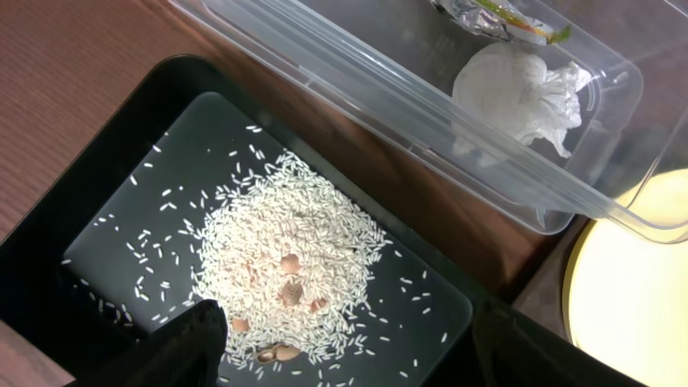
Q1. Please report the distance between the fingertips and the black tray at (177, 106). Answer in centimeters. Tell me briefly.
A1. approx 20.3 cm

